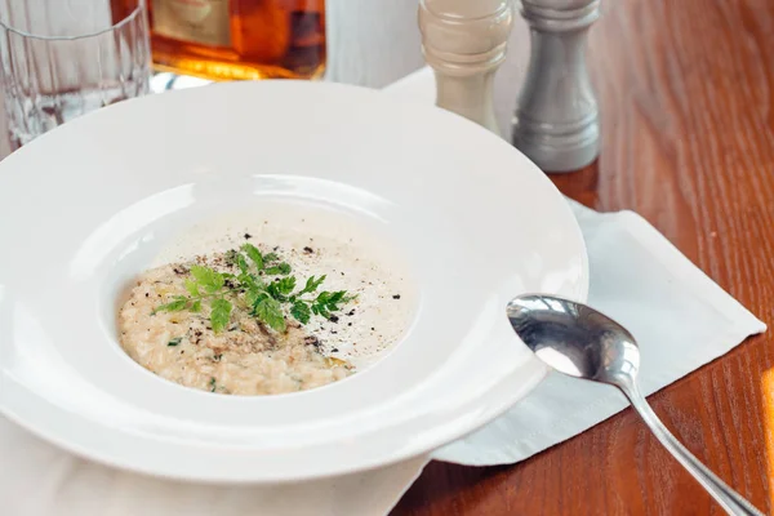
In this image, the depth of the white napkin at column 631, row 299 is roughly 82.9cm.
From the viewpoint of this photo, the creamy porridge at column 266, row 303 is 76.6cm away.
The 3D distance between the parsley sprig at column 254, row 290 and the white napkin at column 631, row 299 comes to 18.4cm.
From the viewpoint of this photo, pixel column 244, row 299 is 77.8cm away.
